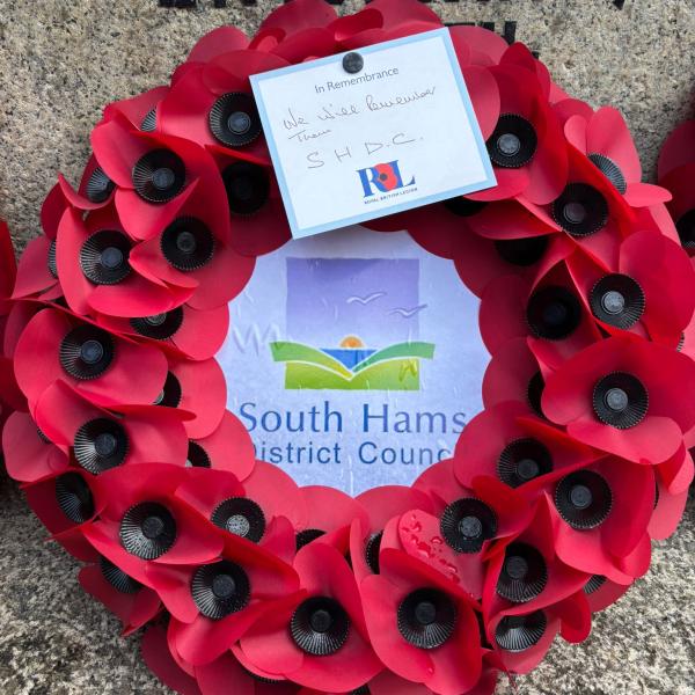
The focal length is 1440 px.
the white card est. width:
4.9 in
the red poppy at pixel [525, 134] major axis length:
3.8 in
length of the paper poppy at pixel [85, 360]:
3.5 in
